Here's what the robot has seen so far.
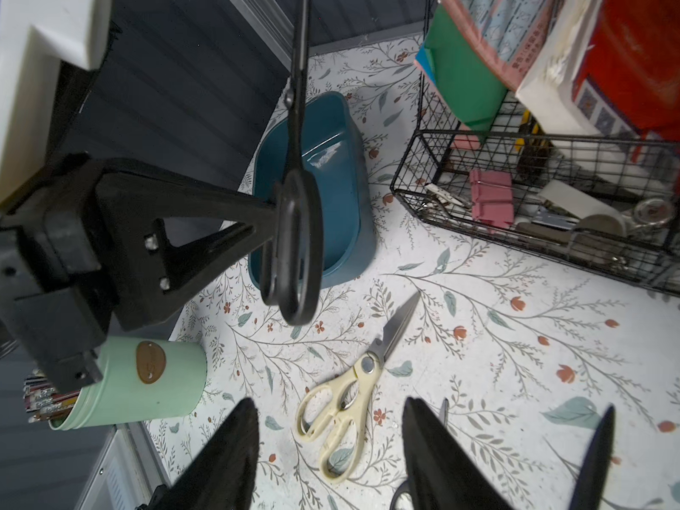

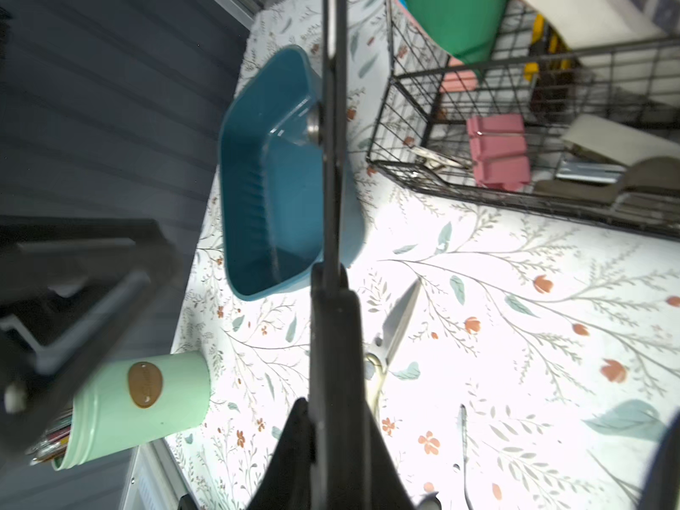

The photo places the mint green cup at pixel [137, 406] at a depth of 14 inches.
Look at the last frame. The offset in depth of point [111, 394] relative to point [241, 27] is -7 inches.
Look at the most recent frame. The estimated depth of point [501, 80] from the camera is 9 inches.
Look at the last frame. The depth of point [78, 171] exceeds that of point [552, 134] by 8 inches.
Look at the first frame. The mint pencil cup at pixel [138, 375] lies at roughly 14 inches from the camera.
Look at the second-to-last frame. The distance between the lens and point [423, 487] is 3 inches.
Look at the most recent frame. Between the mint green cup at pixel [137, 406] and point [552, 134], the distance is 19 inches.
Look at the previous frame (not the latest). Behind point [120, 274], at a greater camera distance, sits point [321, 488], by 7 inches.
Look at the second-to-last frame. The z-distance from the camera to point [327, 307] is 14 inches.
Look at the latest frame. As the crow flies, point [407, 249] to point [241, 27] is 21 inches.
